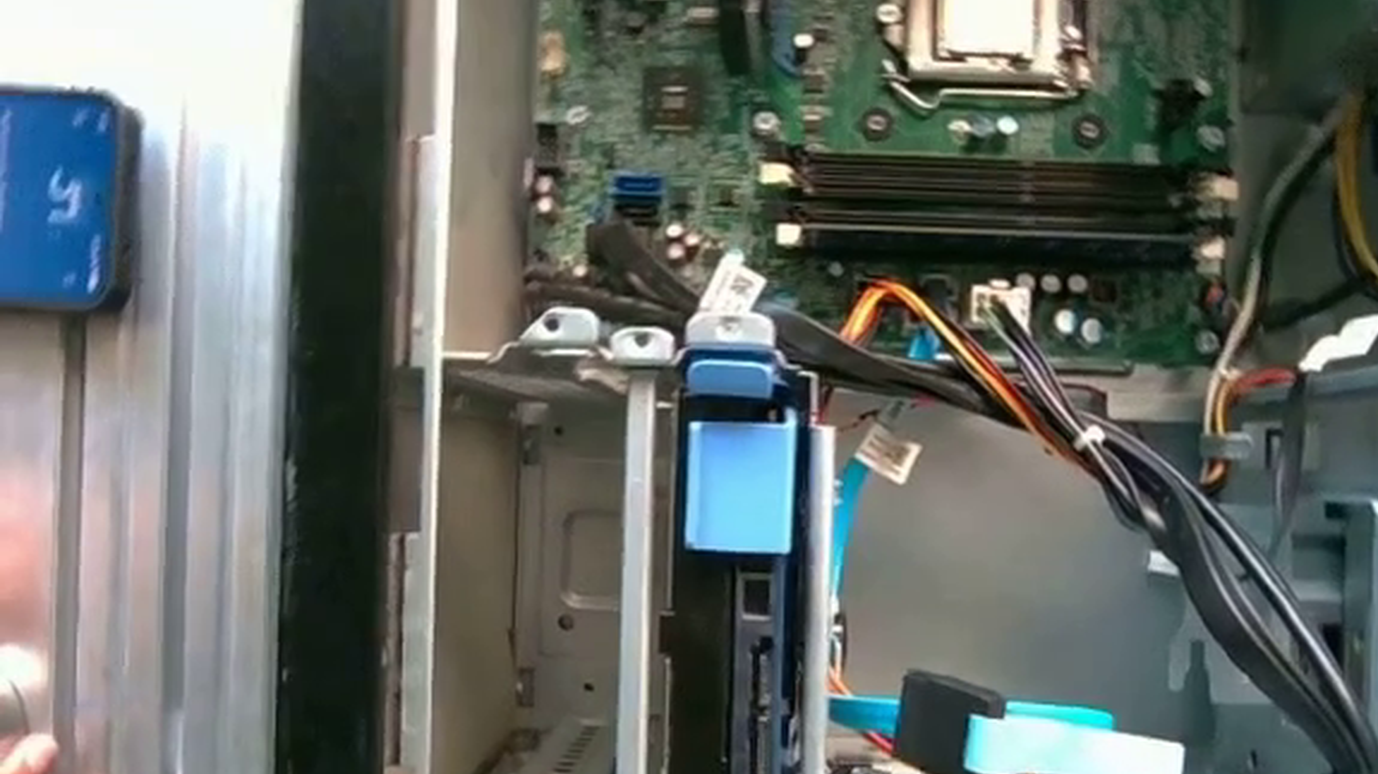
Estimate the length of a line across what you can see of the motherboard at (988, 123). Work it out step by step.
Real size ≈ 24.1 cm
Edges: (540, 123), (1230, 123)
Apparent size = 1230 − 540 = 690 px
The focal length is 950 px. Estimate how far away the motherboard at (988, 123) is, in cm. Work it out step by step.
Depth = focal length × real size ÷ apparent size = 950 × 24.1 ÷ 690 = 33.2 cm
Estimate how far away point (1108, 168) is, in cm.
32.5
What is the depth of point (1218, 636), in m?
0.232
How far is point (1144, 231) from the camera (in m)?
0.324
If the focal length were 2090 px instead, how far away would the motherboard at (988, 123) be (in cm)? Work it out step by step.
Depth = focal length × real size ÷ apparent size = 2090 × 24.1 ÷ 690 = 73.0 cm
